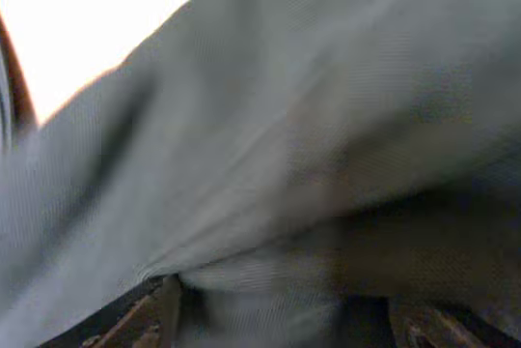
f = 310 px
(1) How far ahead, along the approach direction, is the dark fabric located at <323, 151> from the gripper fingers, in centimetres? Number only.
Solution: 1.2
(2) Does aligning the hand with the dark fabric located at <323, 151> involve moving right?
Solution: Yep
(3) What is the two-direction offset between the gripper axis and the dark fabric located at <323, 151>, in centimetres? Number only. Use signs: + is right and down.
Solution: [1.1, -3.9]
